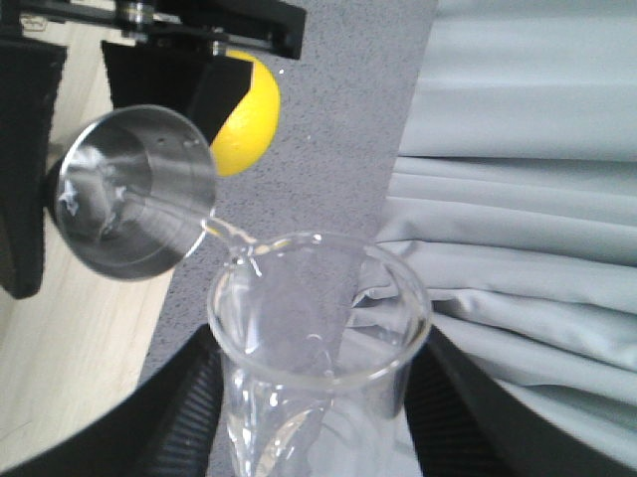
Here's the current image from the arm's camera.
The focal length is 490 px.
the jigger at x=140, y=158 grasp width: 0.043 m.
the jigger at x=140, y=158 distance from lens: 0.130 m.
